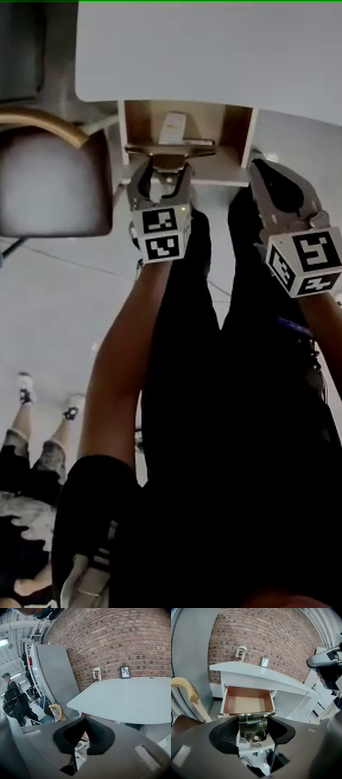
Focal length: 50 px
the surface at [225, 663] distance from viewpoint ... 21.3 cm
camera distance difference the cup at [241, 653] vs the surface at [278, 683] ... 18.0 cm
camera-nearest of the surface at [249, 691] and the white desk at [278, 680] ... The white desk at [278, 680]
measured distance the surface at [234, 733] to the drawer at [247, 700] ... 31.2 cm
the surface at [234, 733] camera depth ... 6.5 cm
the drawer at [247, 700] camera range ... 37.5 cm
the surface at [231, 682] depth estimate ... 22.6 cm
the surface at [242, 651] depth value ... 45.1 cm
